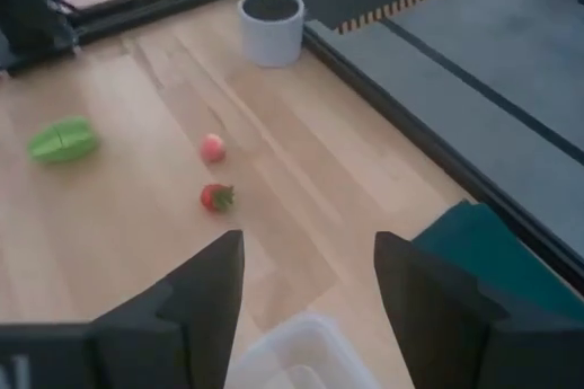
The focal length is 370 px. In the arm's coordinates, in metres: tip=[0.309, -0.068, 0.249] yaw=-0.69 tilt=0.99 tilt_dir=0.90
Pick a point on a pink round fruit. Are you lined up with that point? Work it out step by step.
Pink round fruit: at (212, 143)
Going straight down, the gripper lands at: (301, 384)
Gap right in the image ≈ -0.102 m
Gap up in the image ≈ 0.259 m
Image right, in the arm's axes = (cos(yaw), sin(yaw)) = (cos(-0.69), sin(-0.69)) = (0.771, -0.637)
Image up, in the arm's axes = (-sin(yaw), cos(yaw)) = (0.637, 0.771)
Move = gap right * image right + gap up * image up = -0.102 * (0.771, -0.637) + 0.259 * (0.637, 0.771) = (0.086, 0.265) m
New position = tip + move = (0.309, -0.068) + (0.086, 0.265) = (0.395, 0.197) m
Length of the move = sqrt(0.086^2 + 0.265^2) = 0.279 m
Lined up (within 0.02 m)? 0.279 >= 0.02, so no
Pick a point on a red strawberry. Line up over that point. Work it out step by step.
Red strawberry: at (218, 194)
Going straight down, the gripper lands at: (301, 384)
Gap right in the image ≈ -0.086 m
Gap up in the image ≈ 0.180 m
Image right, in the arm's axes = (cos(yaw), sin(yaw)) = (cos(-0.69), sin(-0.69)) = (0.771, -0.637)
Image up, in the arm's axes = (-sin(yaw), cos(yaw)) = (0.637, 0.771)
Move = gap right * image right + gap up * image up = -0.086 * (0.771, -0.637) + 0.180 * (0.637, 0.771) = (0.048, 0.194) m
New position = tip + move = (0.309, -0.068) + (0.048, 0.194) = (0.357, 0.126) m
Length of the move = sqrt(0.048^2 + 0.194^2) = 0.200 m
Lined up before the move (within 0.02 m)? 0.200 >= 0.02, so no
